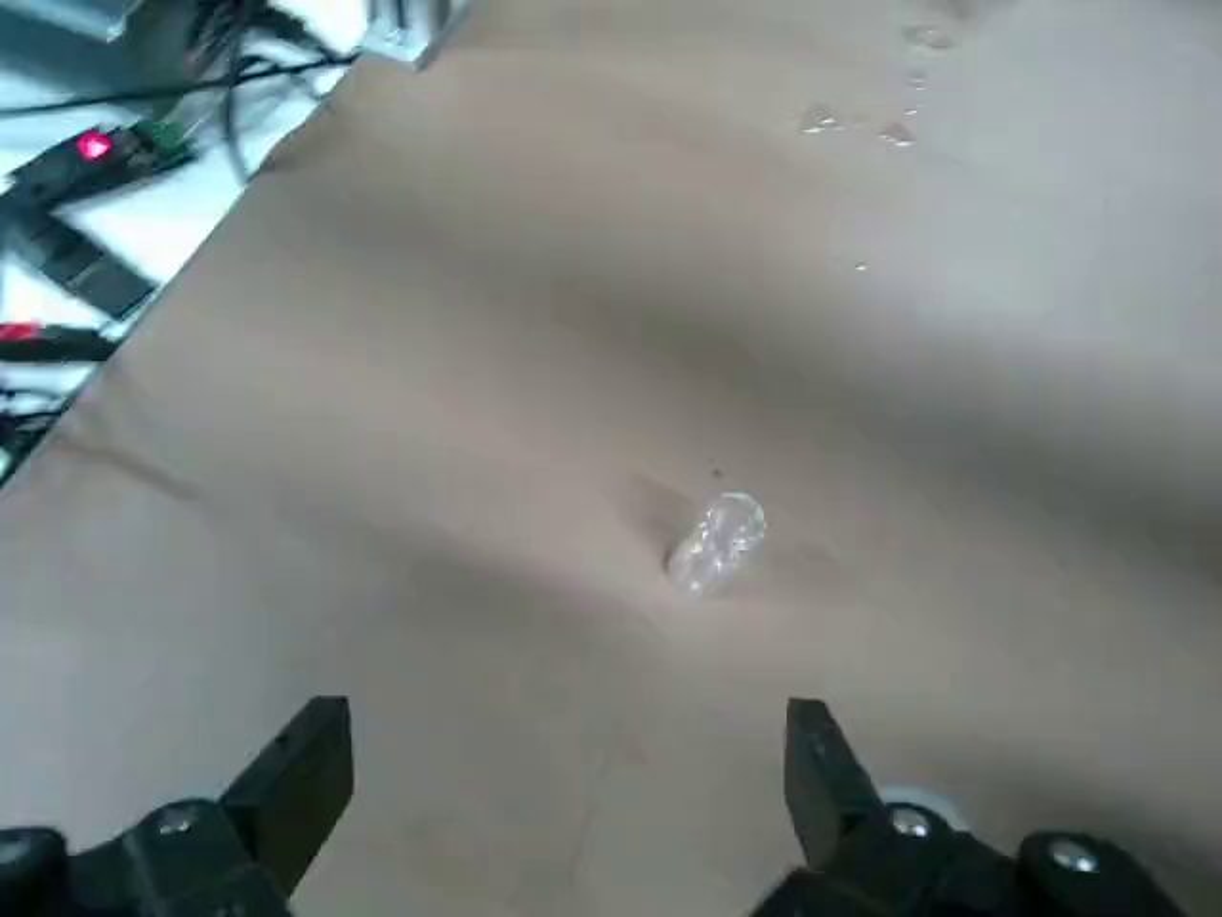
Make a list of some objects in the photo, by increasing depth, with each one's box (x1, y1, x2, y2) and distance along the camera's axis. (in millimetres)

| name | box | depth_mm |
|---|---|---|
| clear plastic cup | [666, 493, 768, 598] | 369 |
| black electronic device | [0, 122, 195, 319] | 396 |

